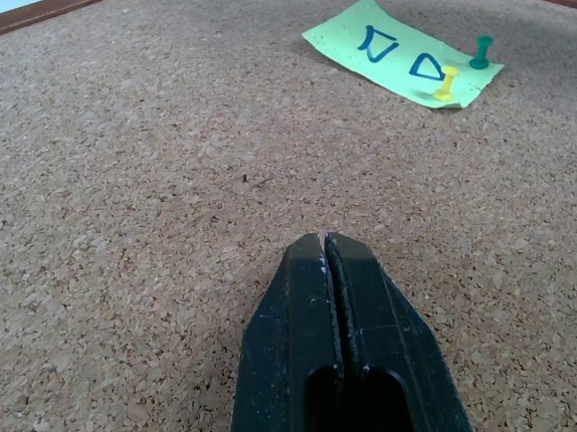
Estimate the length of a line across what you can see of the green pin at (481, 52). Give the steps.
Actual span ~ 1.6 cm
Opposite edges: (476, 69), (488, 35)
Span in pixels = sqrt((488 - 476)**2 + (69 - 35)**2) = 36 px
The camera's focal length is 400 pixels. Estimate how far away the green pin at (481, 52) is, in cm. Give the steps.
Depth = focal length * actual span / span in pixels = 400 * 1.6 / 36 = 17.8 cm
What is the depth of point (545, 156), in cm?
13.8
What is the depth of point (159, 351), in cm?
9.2
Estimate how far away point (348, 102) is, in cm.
15.5
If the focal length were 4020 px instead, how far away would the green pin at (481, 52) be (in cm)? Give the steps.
Depth = focal length * actual span / span in pixels = 4020 * 1.6 / 36 = 178.7 cm
